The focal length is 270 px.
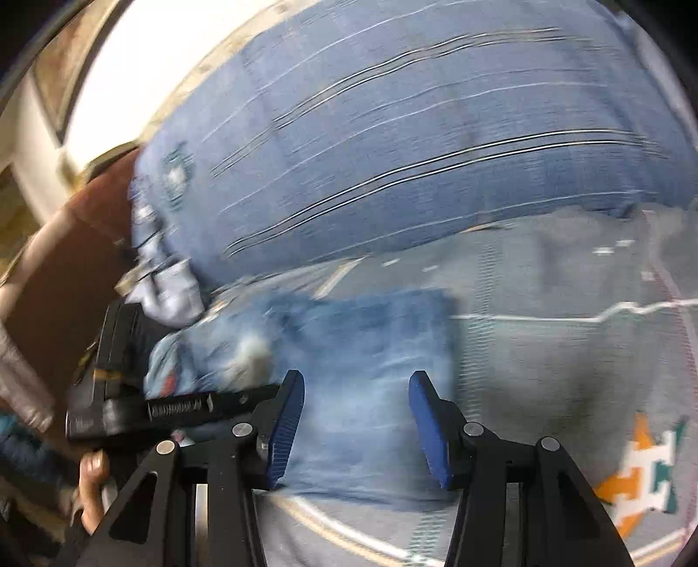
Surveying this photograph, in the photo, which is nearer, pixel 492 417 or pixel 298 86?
pixel 492 417

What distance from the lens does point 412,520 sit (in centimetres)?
13.9

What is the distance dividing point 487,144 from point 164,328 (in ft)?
2.22

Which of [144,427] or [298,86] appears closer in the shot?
[144,427]

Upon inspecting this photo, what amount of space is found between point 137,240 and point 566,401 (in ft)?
2.84

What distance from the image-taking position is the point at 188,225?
50.1cm

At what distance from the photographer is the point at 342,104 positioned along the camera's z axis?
298 mm

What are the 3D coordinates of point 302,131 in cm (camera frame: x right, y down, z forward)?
(-7.1, -26.2, 33.5)

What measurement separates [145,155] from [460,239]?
74.5cm

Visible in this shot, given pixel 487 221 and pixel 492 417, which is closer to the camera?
pixel 492 417

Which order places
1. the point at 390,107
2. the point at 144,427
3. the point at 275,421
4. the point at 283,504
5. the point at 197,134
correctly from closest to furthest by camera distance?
1. the point at 275,421
2. the point at 144,427
3. the point at 283,504
4. the point at 390,107
5. the point at 197,134

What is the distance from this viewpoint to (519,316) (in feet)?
0.65

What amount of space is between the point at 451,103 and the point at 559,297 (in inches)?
10.41

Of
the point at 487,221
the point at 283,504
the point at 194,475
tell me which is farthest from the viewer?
the point at 487,221

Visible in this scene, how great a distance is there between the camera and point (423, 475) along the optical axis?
156 millimetres

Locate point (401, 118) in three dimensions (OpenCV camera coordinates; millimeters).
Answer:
(67, -248, 286)

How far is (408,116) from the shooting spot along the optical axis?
281mm

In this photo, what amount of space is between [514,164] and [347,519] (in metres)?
0.42

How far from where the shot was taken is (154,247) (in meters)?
0.53

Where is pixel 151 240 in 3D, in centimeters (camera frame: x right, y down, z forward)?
(-50.6, -17.2, 53.5)

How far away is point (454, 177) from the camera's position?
1.002ft

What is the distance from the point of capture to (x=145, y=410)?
0.374 feet

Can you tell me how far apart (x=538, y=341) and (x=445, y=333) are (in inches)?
3.15
